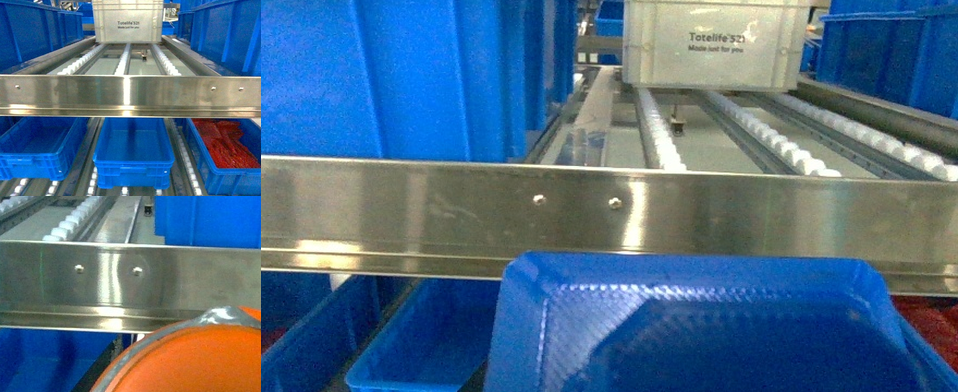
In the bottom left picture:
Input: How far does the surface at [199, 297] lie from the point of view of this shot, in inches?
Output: 13.5
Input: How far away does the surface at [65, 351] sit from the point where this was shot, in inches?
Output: 41.1
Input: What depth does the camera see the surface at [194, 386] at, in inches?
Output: 4.1
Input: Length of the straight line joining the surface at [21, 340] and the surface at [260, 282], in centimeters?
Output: 83.7
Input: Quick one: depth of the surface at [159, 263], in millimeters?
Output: 327
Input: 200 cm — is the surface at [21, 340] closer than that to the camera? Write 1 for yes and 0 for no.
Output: 1
